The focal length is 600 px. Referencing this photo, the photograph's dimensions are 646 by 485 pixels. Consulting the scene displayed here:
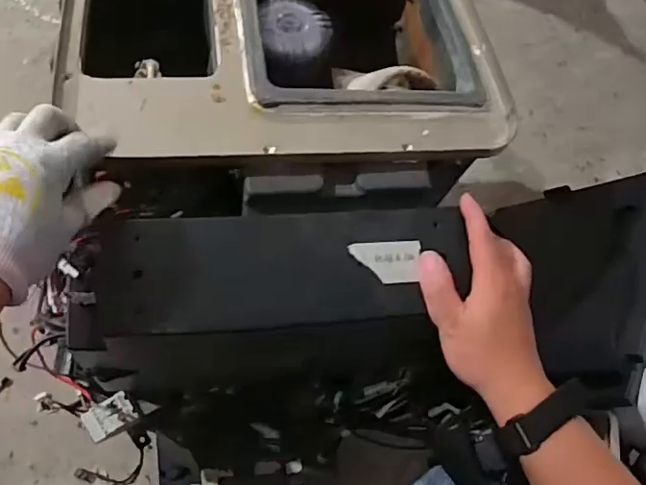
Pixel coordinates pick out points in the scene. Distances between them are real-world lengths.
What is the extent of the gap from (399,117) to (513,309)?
0.182 metres

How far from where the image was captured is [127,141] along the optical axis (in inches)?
15.75

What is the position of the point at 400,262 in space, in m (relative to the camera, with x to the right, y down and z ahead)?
(0.055, 0.015, 0.417)

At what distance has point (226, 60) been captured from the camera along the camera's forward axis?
455 millimetres

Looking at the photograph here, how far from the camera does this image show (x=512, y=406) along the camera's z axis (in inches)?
14.56

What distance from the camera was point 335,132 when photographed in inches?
17.74

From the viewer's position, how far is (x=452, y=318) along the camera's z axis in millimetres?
391

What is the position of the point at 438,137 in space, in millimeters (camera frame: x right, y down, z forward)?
(95, -83, 471)

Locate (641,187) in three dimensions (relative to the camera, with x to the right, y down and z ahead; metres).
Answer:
(0.521, -0.069, 0.867)

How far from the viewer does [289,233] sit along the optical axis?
1.336 ft

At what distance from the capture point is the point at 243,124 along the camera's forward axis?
16.97 inches

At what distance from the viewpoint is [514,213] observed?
1076 millimetres

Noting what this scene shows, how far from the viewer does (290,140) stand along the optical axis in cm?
43.6
